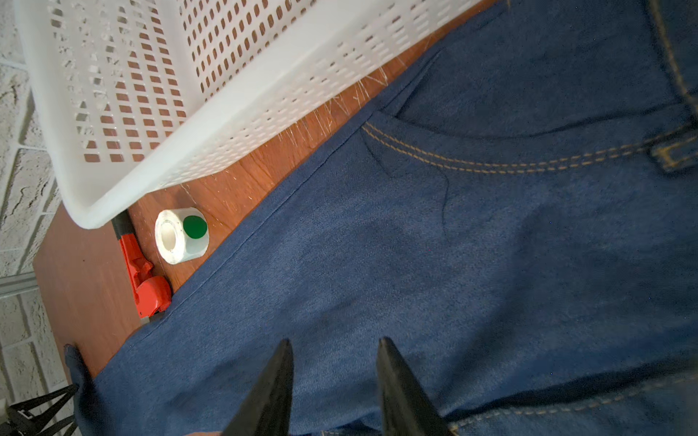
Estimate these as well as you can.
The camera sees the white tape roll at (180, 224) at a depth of 24.2cm.
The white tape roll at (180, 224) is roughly 5.8cm across.
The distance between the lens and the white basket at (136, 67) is 21.6cm.
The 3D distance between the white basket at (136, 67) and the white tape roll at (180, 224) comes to 13.6cm.
